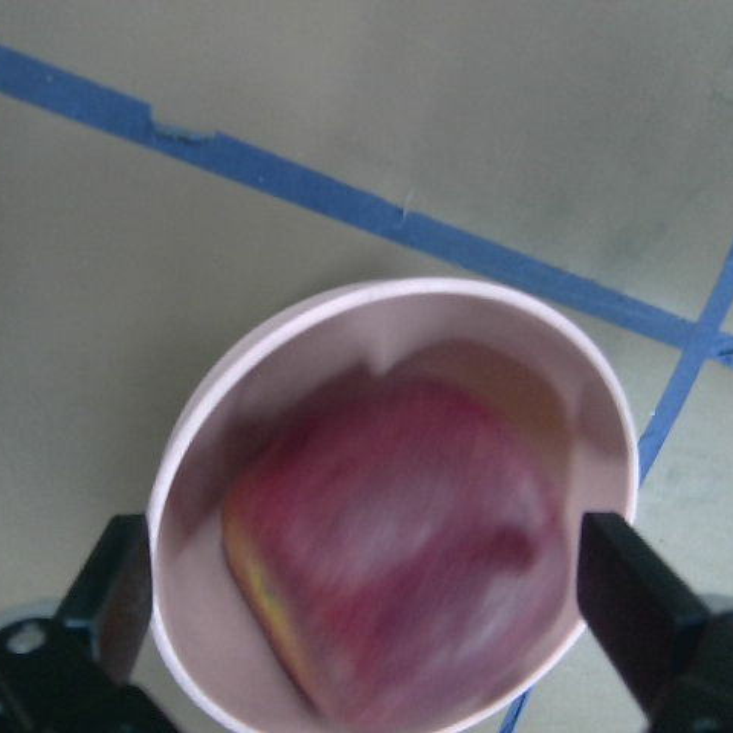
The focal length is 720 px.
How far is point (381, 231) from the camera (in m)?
0.196
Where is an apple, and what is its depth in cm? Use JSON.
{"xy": [397, 556], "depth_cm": 15.8}
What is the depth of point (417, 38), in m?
0.184
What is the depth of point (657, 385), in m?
0.238
